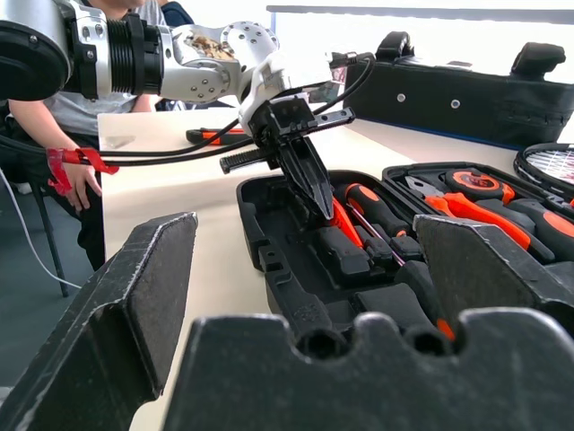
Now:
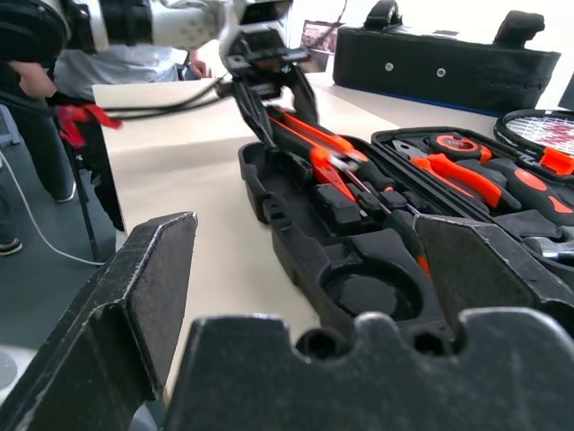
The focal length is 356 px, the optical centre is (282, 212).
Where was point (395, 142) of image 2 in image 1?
[407, 178]
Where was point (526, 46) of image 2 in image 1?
[546, 78]
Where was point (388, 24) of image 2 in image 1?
[400, 55]
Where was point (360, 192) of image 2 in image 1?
[369, 237]
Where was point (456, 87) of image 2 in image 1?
[471, 119]
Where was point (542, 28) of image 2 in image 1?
[562, 60]
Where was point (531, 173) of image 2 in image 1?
[561, 217]
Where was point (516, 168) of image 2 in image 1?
[544, 210]
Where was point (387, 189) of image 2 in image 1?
[399, 234]
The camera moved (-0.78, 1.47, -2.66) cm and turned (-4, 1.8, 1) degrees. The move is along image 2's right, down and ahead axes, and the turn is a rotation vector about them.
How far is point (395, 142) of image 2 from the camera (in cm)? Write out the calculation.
Same point in image 1: (407, 178)
Lens distortion: small
Corrected for the turn = (407, 178) rotated by (4, -1.8, -1) degrees = (395, 151)
Parallax in y = 151 − 142 = 9 px, too small to triangulate
Estimated depth ≈ 36.6 cm
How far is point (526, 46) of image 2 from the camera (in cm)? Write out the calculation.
Same point in image 1: (546, 78)
Lens distortion: small
Corrected for the turn = (546, 78) rotated by (4, -1.8, -1) degrees = (534, 48)
Parallax in x = 534 − 526 = 8 px, too small to triangulate
Estimated depth ≈ 51.9 cm
